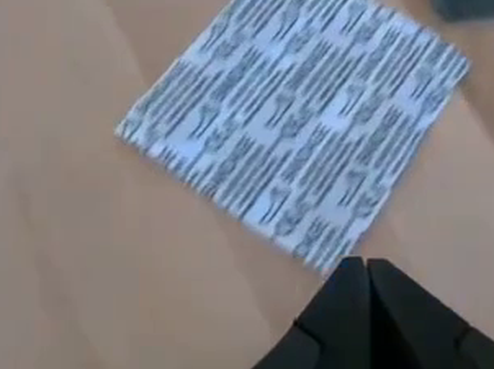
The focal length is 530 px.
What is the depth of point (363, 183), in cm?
16.8
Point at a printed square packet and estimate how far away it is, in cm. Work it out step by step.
Location: (295, 123)
Endpoints: (201, 32), (402, 172)
Size in pixels = √((402 - 201)² + (172 - 32)²) = 245 px
True size ≈ 8.2 cm
Depth = focal length × true size / size in pixels = 530 × 8.2 / 245 = 17.7 cm
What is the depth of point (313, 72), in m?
0.178
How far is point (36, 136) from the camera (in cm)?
16.2
